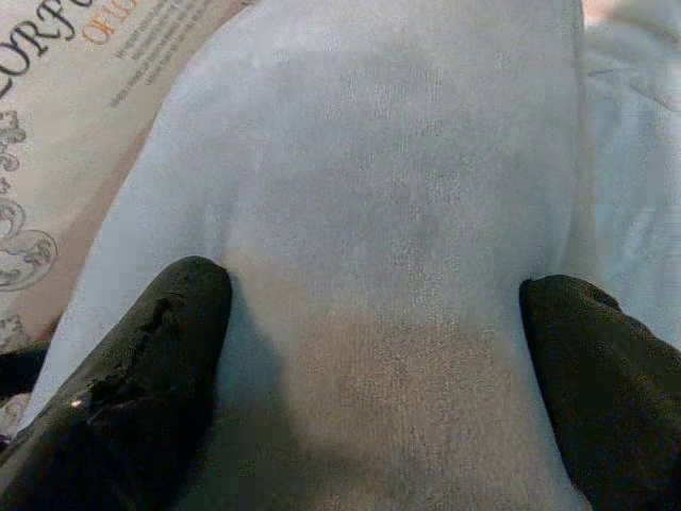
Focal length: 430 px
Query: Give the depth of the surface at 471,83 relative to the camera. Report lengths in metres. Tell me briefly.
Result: The range from the camera to the surface at 471,83 is 0.109 metres.
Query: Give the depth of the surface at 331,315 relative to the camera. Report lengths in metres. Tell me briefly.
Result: The range from the camera to the surface at 331,315 is 0.084 metres.
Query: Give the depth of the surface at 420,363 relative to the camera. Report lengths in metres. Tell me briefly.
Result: The range from the camera to the surface at 420,363 is 0.077 metres.
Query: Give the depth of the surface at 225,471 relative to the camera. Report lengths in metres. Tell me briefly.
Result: The range from the camera to the surface at 225,471 is 0.072 metres.
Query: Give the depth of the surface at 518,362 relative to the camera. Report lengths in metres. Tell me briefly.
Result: The range from the camera to the surface at 518,362 is 0.080 metres.
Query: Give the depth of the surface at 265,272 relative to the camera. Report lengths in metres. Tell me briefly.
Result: The range from the camera to the surface at 265,272 is 0.094 metres.
